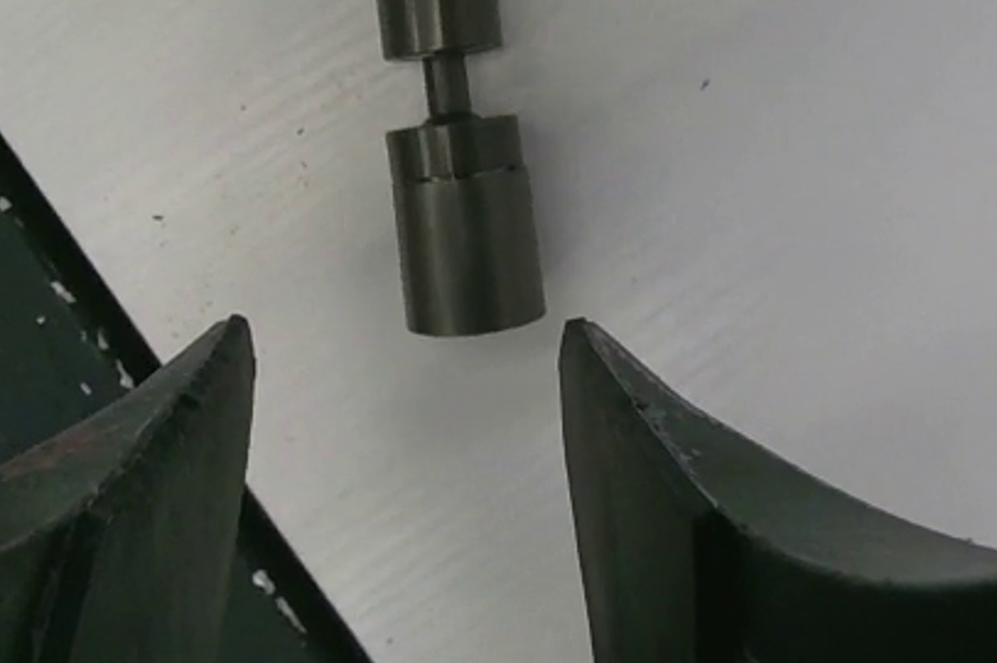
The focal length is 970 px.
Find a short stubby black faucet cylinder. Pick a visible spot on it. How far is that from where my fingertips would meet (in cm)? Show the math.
Where the fingertips would meet: pixel (410, 342), depth ≈ 14.9 cm
Short stubby black faucet cylinder: pixel (460, 173), depth ≈ 17.8 cm
Ahead = object depth - fingertip depth = 17.8 - 14.9 = 2.9 cm
Right of the fingertips ≈ 0.9 cm
Down from the fingertips ≈ -2.7 cm
Total distance = √(ahead² + right² + down²) = √(2.9² + 0.9² + (-2.7)²) = 4.1 cm
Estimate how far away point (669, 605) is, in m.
0.084
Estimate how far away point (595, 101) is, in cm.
20.0
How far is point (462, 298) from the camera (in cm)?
18.0
